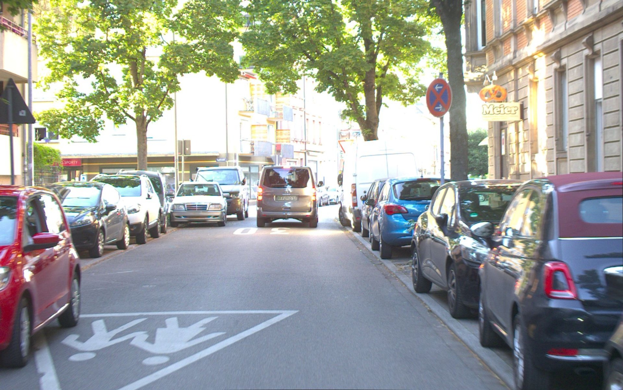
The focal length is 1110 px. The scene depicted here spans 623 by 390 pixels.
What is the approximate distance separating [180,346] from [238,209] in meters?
29.4

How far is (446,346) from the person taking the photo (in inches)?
403

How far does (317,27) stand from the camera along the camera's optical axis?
110ft

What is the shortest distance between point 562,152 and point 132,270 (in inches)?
509

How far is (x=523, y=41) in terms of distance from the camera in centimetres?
3141

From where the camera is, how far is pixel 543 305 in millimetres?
7144

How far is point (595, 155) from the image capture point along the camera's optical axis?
954 inches

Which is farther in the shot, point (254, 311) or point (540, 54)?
point (540, 54)

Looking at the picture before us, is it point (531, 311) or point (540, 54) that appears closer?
point (531, 311)

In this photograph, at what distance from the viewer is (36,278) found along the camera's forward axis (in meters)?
9.29

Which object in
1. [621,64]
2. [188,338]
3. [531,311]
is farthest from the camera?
[621,64]

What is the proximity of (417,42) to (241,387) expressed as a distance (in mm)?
27451

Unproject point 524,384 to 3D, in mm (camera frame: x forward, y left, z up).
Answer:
(7274, -1410, -1258)

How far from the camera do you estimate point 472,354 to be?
32.1 ft

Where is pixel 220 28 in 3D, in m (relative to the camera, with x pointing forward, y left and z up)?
(34.34, 2.75, 4.98)

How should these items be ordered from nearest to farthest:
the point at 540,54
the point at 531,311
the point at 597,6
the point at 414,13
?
1. the point at 531,311
2. the point at 597,6
3. the point at 540,54
4. the point at 414,13

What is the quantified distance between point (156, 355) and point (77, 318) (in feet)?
5.97

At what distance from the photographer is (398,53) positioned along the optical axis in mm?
34214

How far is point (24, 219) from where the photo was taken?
34.3ft

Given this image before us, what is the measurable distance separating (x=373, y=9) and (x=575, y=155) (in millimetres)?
9010

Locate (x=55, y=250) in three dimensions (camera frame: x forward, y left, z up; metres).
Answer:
(9.44, 2.16, -0.50)

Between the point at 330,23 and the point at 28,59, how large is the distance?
8734mm

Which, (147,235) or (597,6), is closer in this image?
(597,6)
